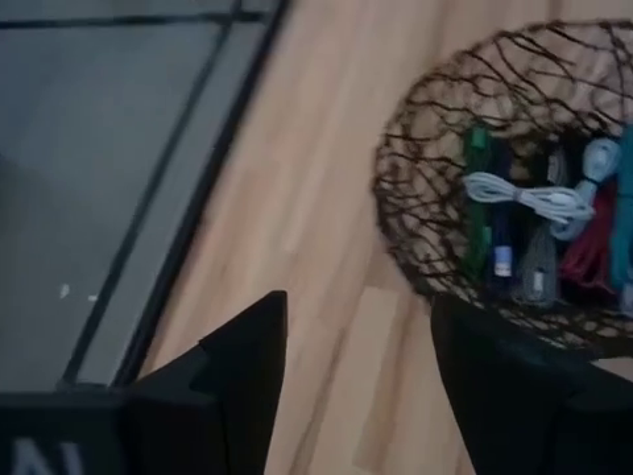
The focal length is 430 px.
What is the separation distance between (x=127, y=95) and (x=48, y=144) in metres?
0.53

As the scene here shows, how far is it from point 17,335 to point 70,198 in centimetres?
66.4

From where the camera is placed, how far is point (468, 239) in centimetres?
44.1

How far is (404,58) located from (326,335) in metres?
0.39

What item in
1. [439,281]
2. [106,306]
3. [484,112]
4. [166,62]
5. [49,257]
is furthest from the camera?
[166,62]

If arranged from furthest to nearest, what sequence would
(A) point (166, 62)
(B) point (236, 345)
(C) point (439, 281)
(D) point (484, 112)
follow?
(A) point (166, 62) → (D) point (484, 112) → (C) point (439, 281) → (B) point (236, 345)

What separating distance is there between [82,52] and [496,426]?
9.914ft

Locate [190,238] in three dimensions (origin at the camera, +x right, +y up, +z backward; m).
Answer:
(-0.173, -0.001, -0.594)

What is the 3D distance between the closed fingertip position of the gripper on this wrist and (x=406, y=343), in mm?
358

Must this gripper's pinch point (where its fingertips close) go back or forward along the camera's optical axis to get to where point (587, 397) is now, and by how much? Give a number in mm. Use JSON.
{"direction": "back", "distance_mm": 52}

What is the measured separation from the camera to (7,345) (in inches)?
74.00

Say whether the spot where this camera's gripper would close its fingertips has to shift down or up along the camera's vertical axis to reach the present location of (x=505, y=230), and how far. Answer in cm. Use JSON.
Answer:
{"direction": "up", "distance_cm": 2.7}

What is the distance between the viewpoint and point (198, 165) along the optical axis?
6.114 feet

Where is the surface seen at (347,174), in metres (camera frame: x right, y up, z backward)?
(0.040, 0.080, -0.545)

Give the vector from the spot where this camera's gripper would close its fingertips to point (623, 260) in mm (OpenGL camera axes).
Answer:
(244, 1, -238)

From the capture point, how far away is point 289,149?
0.59 m

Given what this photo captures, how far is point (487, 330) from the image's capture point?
80 millimetres

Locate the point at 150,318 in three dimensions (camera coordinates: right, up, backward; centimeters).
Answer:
(-21.6, -10.6, -56.1)

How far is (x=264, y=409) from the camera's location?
0.271 ft

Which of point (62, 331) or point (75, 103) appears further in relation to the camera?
point (75, 103)

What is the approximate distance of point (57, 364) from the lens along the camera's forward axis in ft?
5.71

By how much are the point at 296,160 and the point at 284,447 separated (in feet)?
1.16

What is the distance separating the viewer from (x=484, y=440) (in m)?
0.08

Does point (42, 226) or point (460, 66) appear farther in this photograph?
point (42, 226)

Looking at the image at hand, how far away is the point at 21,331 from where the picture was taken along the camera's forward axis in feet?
6.16

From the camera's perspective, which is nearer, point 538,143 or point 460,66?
point 538,143

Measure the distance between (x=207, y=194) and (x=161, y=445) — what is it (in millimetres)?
593
